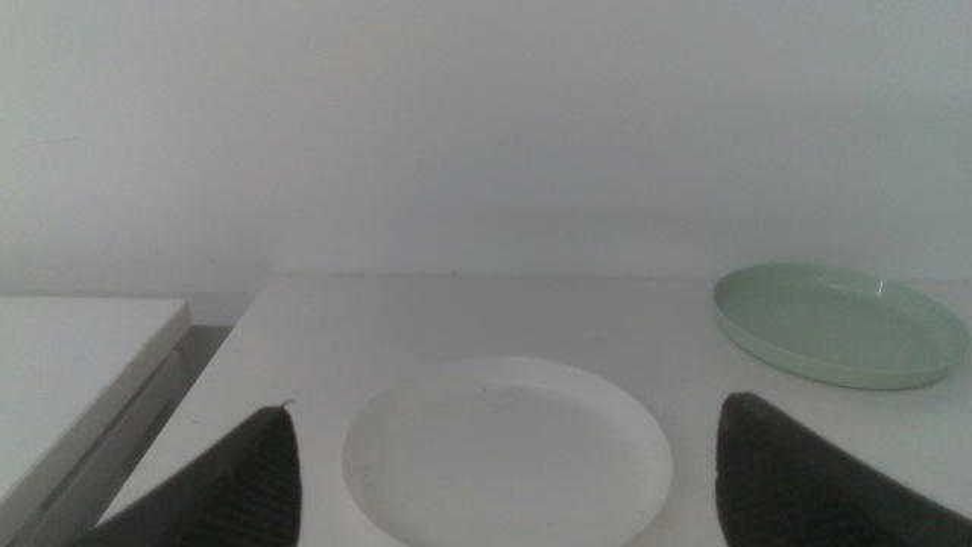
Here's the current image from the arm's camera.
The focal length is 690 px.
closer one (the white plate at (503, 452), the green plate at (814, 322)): white plate
